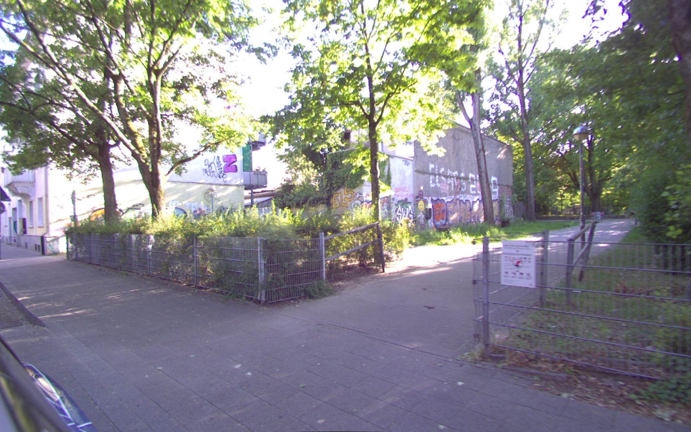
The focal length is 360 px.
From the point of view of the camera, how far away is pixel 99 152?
13.8 meters

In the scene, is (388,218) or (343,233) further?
(388,218)

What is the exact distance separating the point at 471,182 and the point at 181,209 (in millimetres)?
21647

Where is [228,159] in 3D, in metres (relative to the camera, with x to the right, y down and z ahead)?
(-7.94, -3.83, 25.53)

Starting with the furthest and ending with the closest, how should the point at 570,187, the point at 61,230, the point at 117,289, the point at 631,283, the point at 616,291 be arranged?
the point at 570,187 → the point at 61,230 → the point at 117,289 → the point at 631,283 → the point at 616,291

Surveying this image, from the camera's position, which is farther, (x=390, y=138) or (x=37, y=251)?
(x=37, y=251)

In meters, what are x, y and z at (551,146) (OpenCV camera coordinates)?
(23.70, -7.46, 40.33)

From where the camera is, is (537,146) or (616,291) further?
(537,146)

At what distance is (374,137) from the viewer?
10579 mm

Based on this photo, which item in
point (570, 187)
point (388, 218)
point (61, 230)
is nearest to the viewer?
point (388, 218)

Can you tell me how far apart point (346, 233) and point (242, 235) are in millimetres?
2294

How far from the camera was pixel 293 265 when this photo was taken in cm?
637

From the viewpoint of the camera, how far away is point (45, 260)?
16357 mm

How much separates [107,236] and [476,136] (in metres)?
22.5

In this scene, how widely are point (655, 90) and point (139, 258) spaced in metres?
10.8

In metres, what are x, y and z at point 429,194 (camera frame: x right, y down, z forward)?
(5.96, -1.32, 23.83)

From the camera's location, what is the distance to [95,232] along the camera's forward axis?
12646 mm

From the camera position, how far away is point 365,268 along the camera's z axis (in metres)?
9.59

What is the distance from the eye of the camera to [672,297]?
17.7 ft

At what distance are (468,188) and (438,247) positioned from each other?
14861 mm

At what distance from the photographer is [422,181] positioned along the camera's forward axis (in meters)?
23.2

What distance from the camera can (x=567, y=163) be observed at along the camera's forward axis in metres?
41.3

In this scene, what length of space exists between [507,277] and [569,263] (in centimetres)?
510
